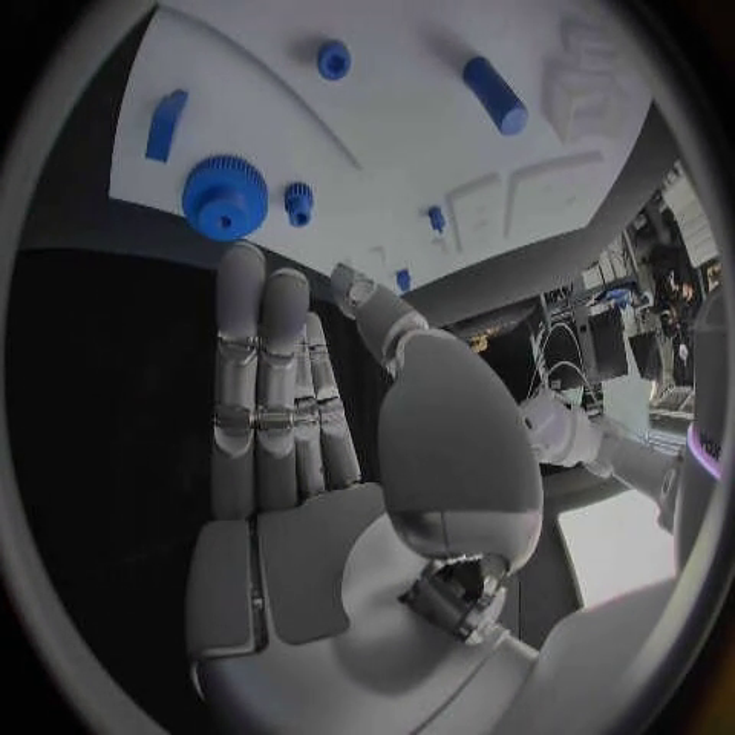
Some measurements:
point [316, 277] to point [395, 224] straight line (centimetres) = 12
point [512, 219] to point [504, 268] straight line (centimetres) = 17
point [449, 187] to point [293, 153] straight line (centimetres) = 13
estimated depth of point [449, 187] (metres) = 0.14
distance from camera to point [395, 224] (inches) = 7
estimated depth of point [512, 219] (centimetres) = 18
